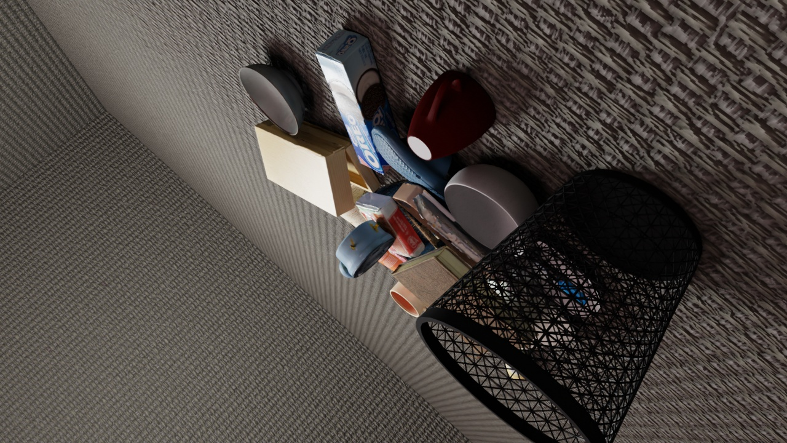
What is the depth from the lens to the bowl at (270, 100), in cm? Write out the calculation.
Edges: (241, 68), (297, 133)
Actual size across the line of sight: about 15.4 cm
Size in pixels = sqrt((297 - 241)^2 + (133 - 68)^2) = 86 px
Focal length: about 560 px
Depth = focal length * actual size / size in pixels = 560 * 15.4 / 86 = 100.3 cm
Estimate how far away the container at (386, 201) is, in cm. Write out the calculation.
Edges: (355, 204), (446, 243)
Actual size across the line of sight: about 17.4 cm
Size in pixels = sqrt((446 - 355)^2 + (243 - 204)^2) = 99 px
Depth = focal length * actual size / size in pixels = 560 * 17.4 / 99 = 98.4 cm
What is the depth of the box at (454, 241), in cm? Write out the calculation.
Edges: (396, 190), (477, 263)
Actual size across the line of sight: about 16.1 cm
Size in pixels = sqrt((477 - 396)^2 + (263 - 190)^2) = 109 px
Depth = focal length * actual size / size in pixels = 560 * 16.1 / 109 = 82.7 cm
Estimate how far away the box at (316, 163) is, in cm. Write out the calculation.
Edges: (256, 125), (374, 190)
Actual size across the line of sight: about 26.4 cm
Size in pixels = sqrt((374 - 256)^2 + (190 - 125)^2) = 135 px
Depth = focal length * actual size / size in pixels = 560 * 26.4 / 135 = 109.5 cm
